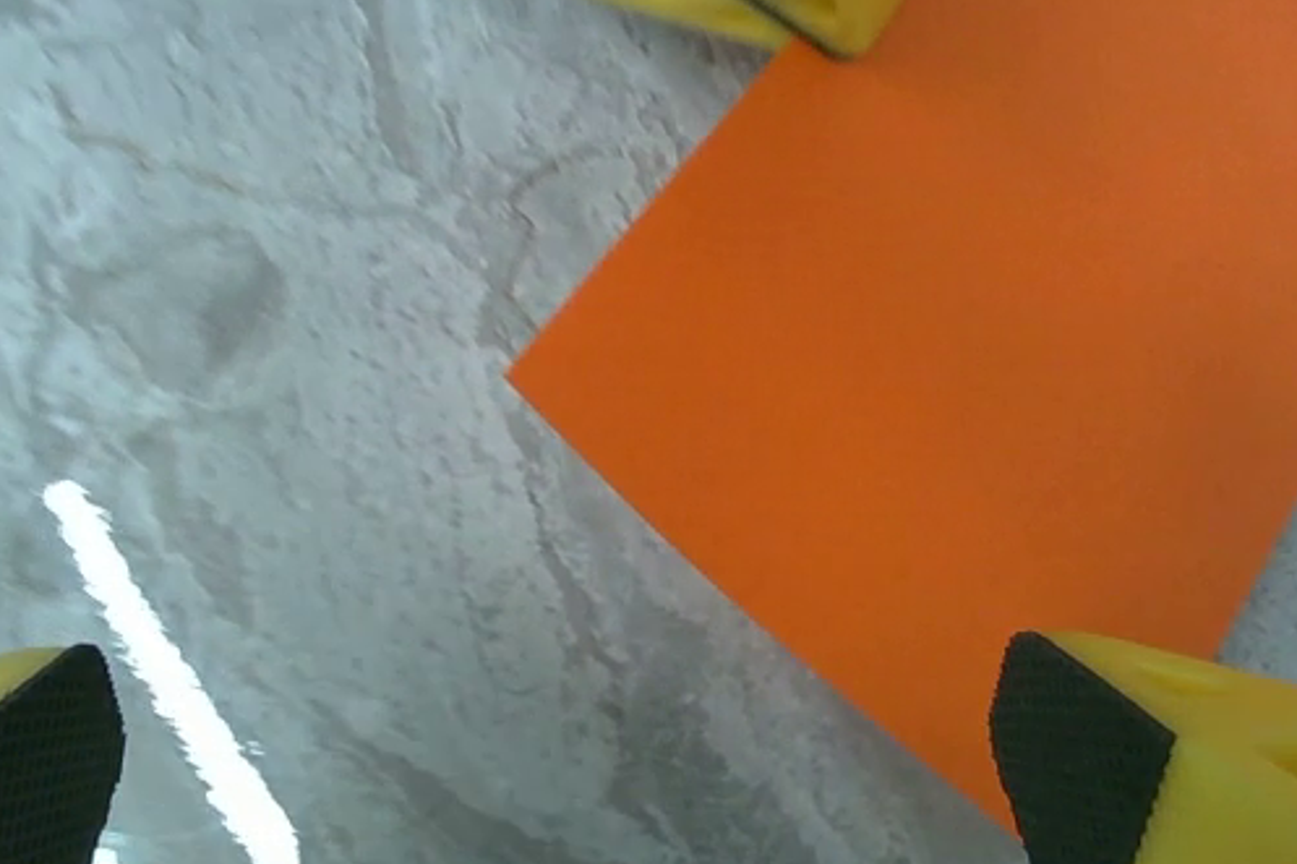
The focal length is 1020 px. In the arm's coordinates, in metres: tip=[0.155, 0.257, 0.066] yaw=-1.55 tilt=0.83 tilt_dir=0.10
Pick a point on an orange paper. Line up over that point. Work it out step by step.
Orange paper: pixel (1011, 306)
Where the gripper would land: (591, 699)
Error right in the image ≈ 0.063 m
Error up in the image ≈ 0.050 m
Image right, in the arm's axes = (cos(yaw), sin(yaw)) = (cos(-1.55), sin(-1.55)) = (0.021, -1.000)
Image up, in the arm's axes = (-sin(yaw), cos(yaw)) = (1.000, 0.021)
Move = error right · image right + error up · image up = 0.063 · (0.021, -1.000) + 0.050 · (1.000, 0.021) = (0.051, -0.062) m
Goal = tip + move = (0.155, 0.257) + (0.051, -0.062) = (0.206, 0.195) m
Distance to move = √(0.051² + (-0.062)²) = 0.080 m
Lined up to begin with (within 0.02 m)? 0.080 ≥ 0.02, so no
